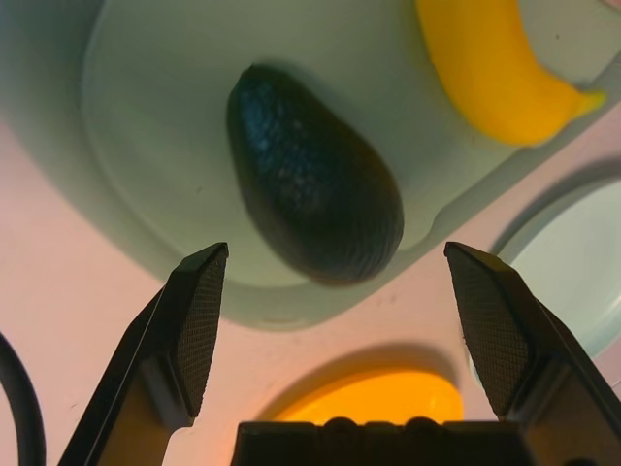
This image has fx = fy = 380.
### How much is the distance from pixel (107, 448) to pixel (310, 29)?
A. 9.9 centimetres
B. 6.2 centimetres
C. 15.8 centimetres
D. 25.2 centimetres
C

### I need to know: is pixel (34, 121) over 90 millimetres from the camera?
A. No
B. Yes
B

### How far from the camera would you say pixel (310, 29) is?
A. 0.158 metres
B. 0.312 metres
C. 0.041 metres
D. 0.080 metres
A

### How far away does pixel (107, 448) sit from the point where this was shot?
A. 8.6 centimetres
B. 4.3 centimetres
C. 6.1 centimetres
C

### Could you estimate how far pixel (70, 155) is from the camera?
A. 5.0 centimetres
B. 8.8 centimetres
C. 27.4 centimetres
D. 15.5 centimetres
D

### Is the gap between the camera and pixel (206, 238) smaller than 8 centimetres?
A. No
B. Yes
A

